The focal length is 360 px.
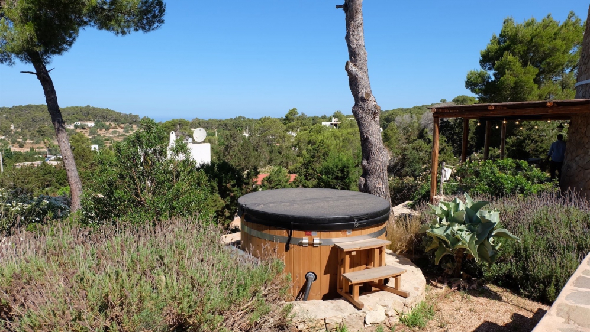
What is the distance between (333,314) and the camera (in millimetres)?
3299

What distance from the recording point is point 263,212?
384 cm

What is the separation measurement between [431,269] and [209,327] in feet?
11.8

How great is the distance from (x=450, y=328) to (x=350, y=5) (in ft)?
18.2

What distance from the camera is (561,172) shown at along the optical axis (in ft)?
26.7

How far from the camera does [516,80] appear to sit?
50.8 ft

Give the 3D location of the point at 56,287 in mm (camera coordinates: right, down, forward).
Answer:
(-1594, 813, 2414)

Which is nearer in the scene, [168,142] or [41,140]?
[168,142]

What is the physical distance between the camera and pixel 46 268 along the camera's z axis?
2820mm

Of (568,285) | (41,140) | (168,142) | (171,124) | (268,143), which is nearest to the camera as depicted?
(568,285)

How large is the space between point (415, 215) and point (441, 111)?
2.37 meters

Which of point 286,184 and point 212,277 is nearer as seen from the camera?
point 212,277

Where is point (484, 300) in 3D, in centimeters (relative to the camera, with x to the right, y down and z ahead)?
(216, 154, 411)

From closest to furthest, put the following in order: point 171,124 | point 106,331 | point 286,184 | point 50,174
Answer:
point 106,331, point 286,184, point 50,174, point 171,124

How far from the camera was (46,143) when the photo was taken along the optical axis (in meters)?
55.0

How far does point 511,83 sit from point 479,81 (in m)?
1.94

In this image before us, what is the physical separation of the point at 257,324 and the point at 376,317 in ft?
4.00

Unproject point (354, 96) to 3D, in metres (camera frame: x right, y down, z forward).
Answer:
(1.11, -1.30, 6.78)

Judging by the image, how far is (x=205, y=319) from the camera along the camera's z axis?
7.89ft

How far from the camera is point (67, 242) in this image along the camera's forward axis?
3.35 meters

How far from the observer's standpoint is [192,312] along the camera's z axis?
244cm

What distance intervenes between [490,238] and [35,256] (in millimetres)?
4583

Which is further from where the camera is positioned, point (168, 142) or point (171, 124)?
point (171, 124)
